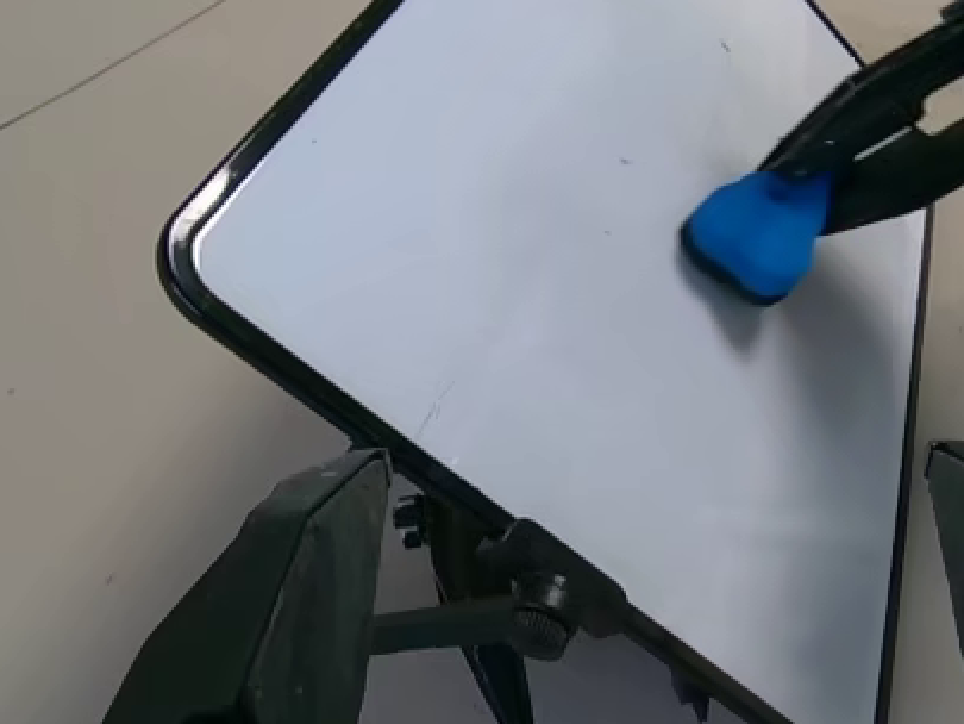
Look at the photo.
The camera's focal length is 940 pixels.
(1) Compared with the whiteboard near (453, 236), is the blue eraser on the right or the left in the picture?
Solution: right
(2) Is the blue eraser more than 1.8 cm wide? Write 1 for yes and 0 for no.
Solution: 1
